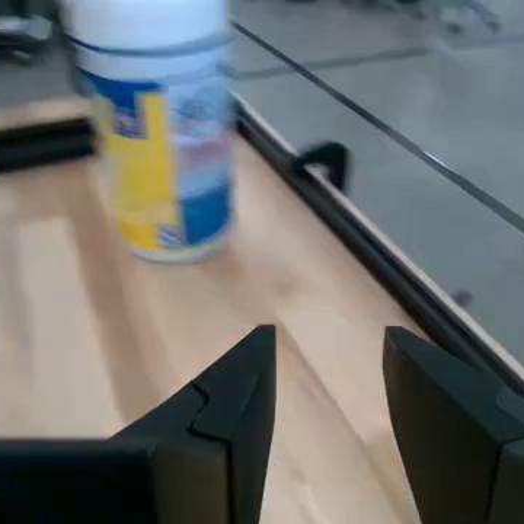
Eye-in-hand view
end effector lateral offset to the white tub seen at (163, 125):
left by 10 centimeters
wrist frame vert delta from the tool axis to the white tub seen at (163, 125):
up by 3 centimeters
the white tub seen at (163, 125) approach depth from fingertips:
24 centimeters
